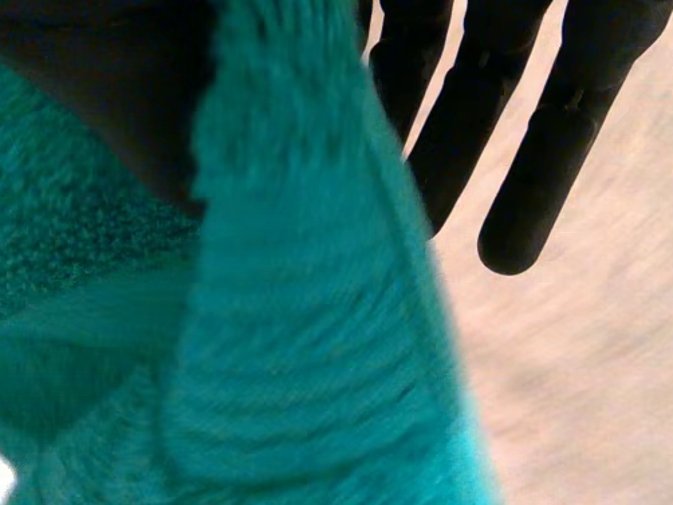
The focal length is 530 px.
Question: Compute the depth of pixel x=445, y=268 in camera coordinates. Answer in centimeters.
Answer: 57.3

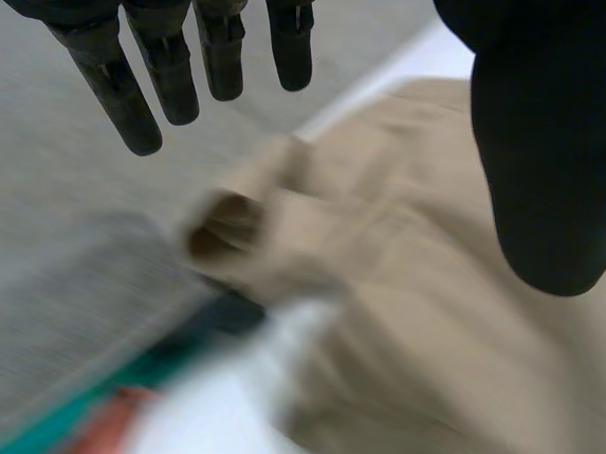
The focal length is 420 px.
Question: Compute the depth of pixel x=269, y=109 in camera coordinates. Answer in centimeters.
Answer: 76.2

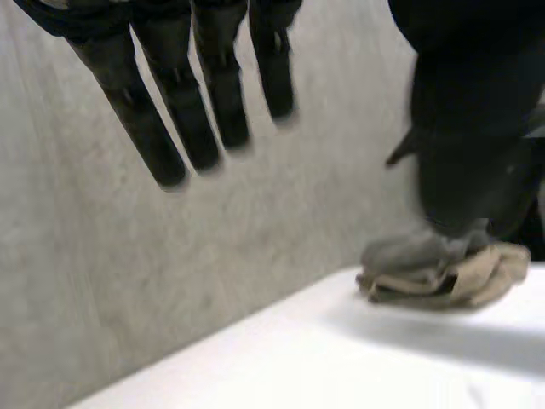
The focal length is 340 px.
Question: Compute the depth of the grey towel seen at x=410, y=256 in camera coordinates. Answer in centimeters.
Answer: 55.0

